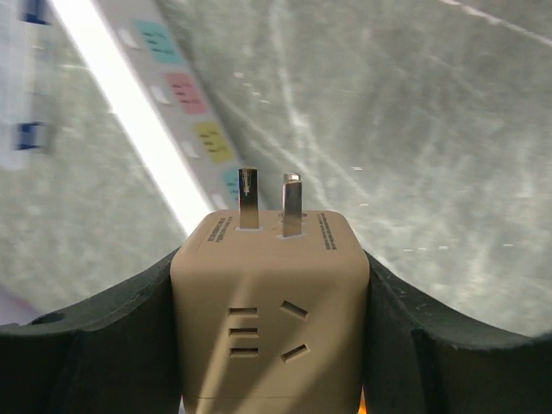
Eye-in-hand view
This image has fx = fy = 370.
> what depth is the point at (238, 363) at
About 10.9 centimetres
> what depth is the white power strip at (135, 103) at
About 25.0 centimetres
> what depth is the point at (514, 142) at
About 24.0 centimetres
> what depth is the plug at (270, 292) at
About 10.3 centimetres
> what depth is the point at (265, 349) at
About 10.7 centimetres
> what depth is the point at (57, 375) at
About 5.8 centimetres
